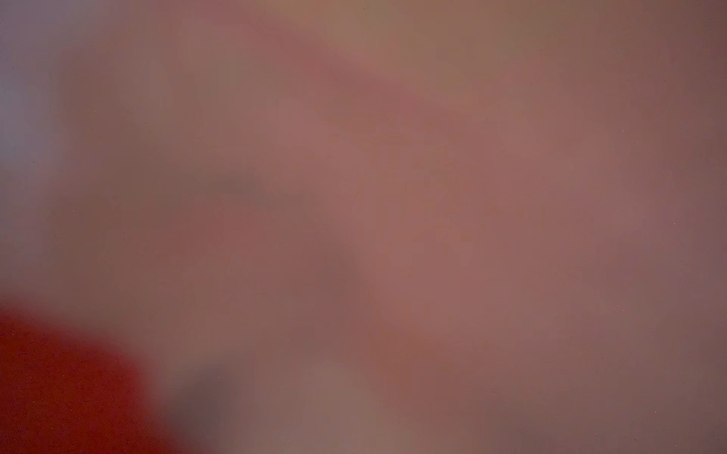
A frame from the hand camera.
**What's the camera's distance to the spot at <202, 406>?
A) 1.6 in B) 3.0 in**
B) 3.0 in

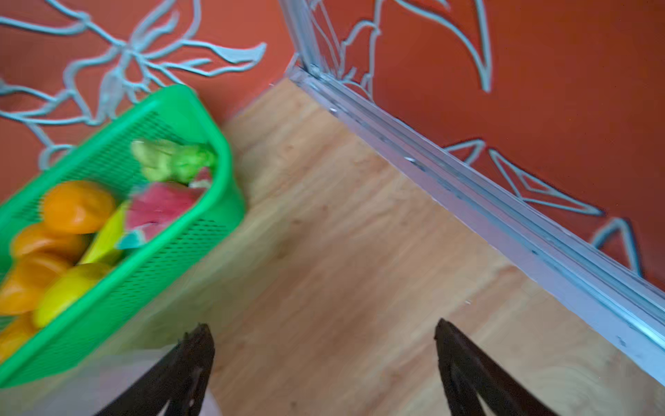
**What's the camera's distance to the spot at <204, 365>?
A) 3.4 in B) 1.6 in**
A) 3.4 in

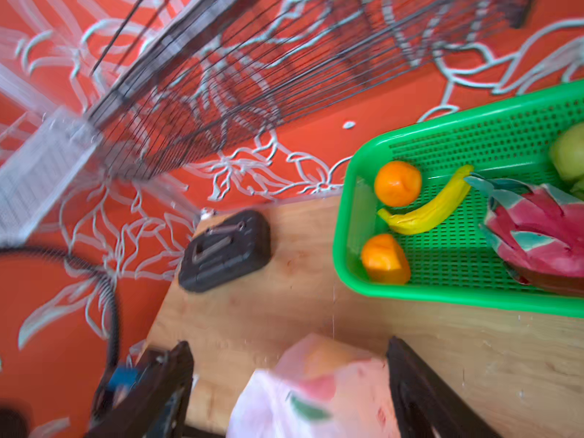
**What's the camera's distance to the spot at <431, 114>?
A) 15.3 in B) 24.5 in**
A) 15.3 in

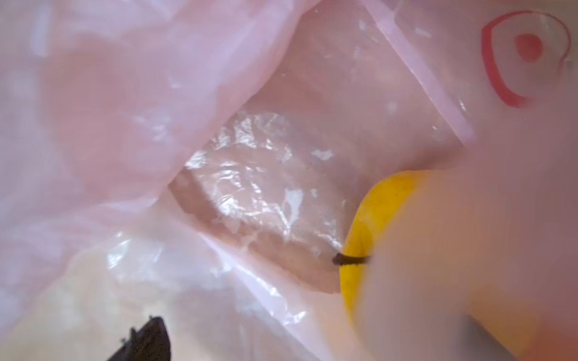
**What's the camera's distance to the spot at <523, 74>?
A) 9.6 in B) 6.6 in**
B) 6.6 in

